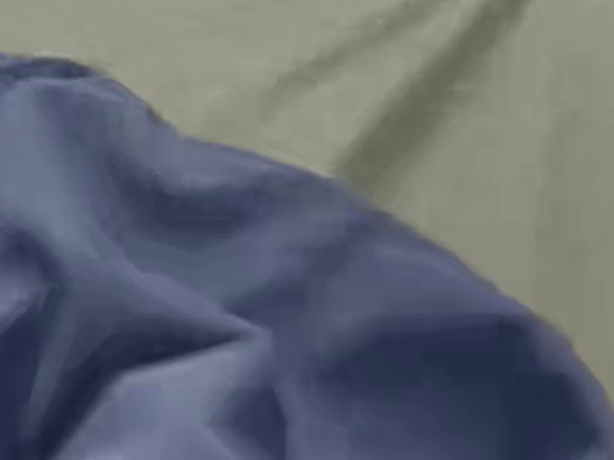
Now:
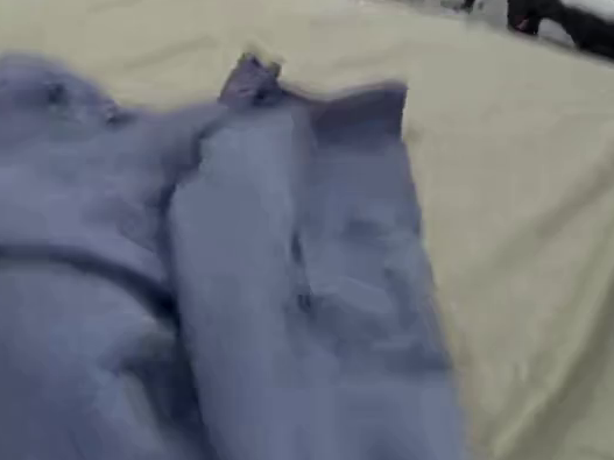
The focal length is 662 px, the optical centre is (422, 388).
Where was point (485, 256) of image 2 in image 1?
[185, 141]
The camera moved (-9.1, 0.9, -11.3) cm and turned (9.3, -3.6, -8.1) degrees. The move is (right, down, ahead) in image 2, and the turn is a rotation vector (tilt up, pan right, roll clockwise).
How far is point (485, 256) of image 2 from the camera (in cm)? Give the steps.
Same point in image 1: (185, 141)
Lens distortion: too large to triangulate
Depth by eye ≈ 34.0 cm
